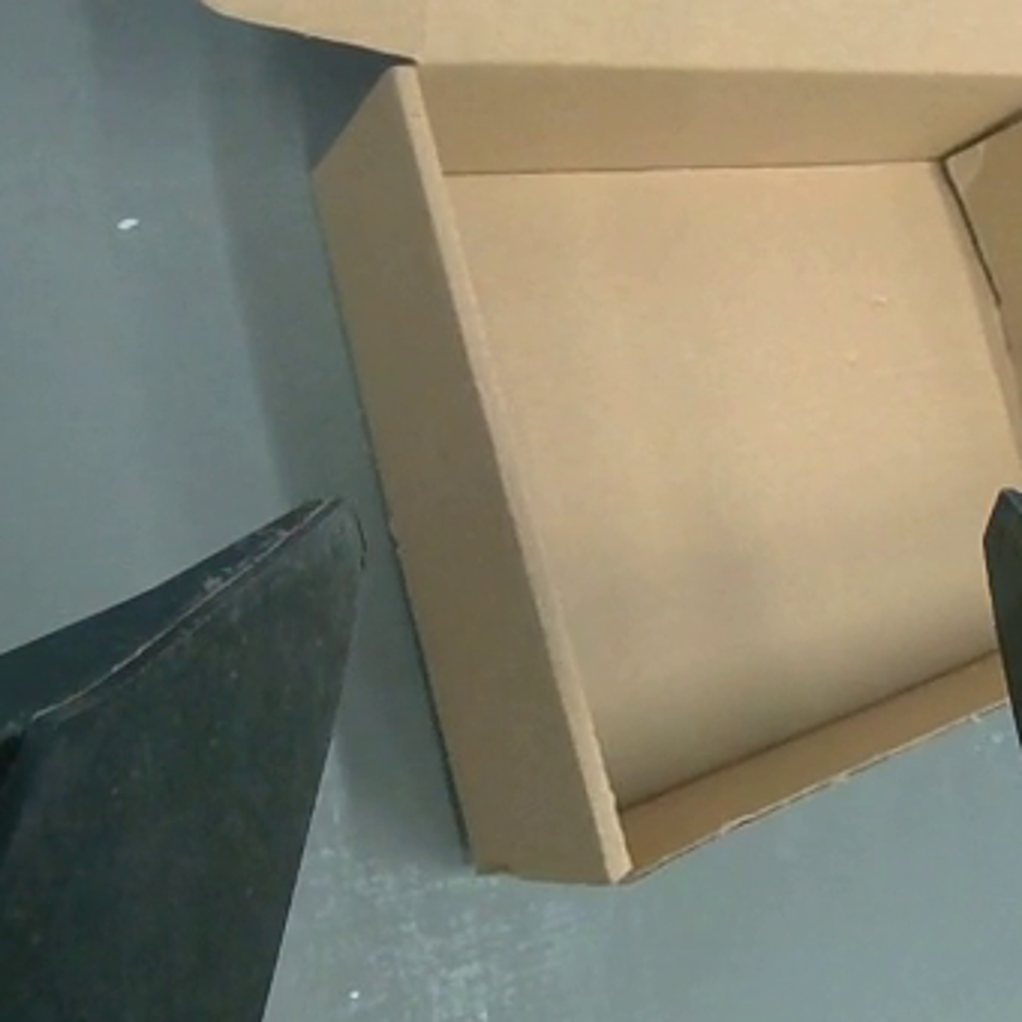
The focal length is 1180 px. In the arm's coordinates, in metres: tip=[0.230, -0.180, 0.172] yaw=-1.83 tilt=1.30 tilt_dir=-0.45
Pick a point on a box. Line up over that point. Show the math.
Box: pixel (737, 244)
Where the gripper would land: (292, 661)
Error right in the image ≈ 0.126 m
Error up in the image ≈ 0.141 m
Image right, in the arm's axes = (cos(yaw), sin(yaw)) = (cos(-1.83), sin(-1.83)) = (-0.256, -0.967)
Image up, in the arm's axes = (-sin(yaw), cos(yaw)) = (0.967, -0.256)
Move = error right * image right + error up * image up = 0.126 * (-0.256, -0.967) + 0.141 * (0.967, -0.256) = (0.104, -0.158) m
Target = tip + move = (0.230, -0.180) + (0.104, -0.158) = (0.334, -0.338) m
Distance to move = sqrt(0.104^2 + (-0.158)^2) = 0.189 m
Already lined up (within 0.02 m)? 0.189 >= 0.02, so no
